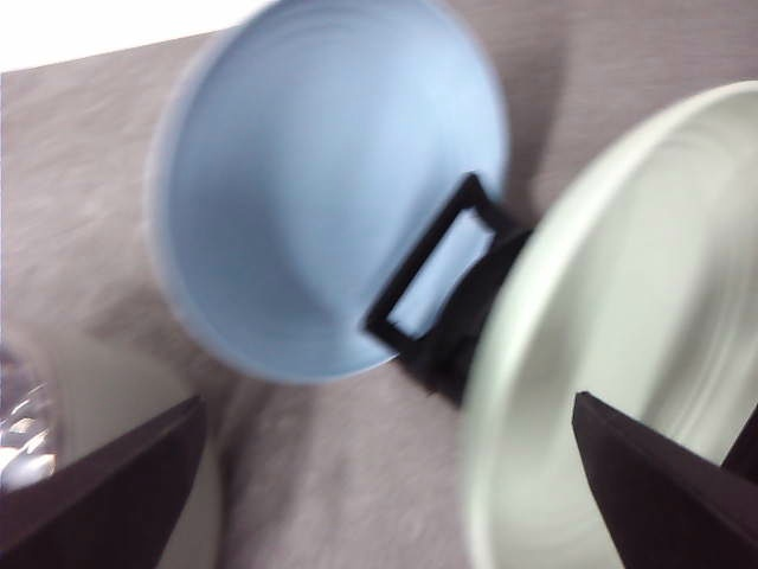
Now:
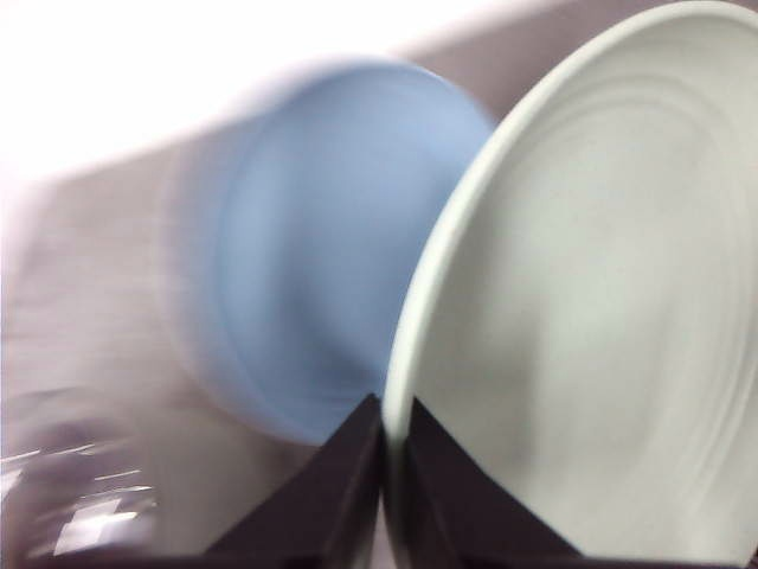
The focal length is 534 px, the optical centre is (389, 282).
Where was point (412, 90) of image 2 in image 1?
[402, 24]
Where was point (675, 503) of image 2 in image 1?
hidden
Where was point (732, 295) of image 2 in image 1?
[692, 253]
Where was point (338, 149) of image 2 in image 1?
[319, 75]
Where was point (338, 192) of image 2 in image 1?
[314, 121]
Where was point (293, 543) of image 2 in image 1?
on the gripper
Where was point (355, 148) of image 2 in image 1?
[337, 77]
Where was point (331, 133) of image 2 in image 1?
[314, 56]
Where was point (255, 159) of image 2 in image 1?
[235, 69]
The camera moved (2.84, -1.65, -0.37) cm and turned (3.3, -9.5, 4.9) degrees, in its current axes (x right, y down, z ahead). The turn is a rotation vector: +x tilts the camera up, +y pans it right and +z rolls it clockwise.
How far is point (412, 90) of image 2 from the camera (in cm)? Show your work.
Same point in image 1: (402, 24)
Lens distortion: small
Corrected for the turn = (402, 24) rotated by (-3.3, 9.5, -4.9) degrees = (469, 54)
Shift in x = 469 - 412 = 57 px
Pixels from centre = 469 - 389 = 80 px
Depth = (focal length × move right - pixels from centre × move ahead) / shift = (534 × 2.84 - 80 × (-0.37)) / 57 = (1516.56 - (-29.6)) / 57 = 1546.16 / 57 = 27.1 cm
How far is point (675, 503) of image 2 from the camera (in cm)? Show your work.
Same point in image 1: hidden, so can't triangulate
Estimated depth ≈ 19.4 cm
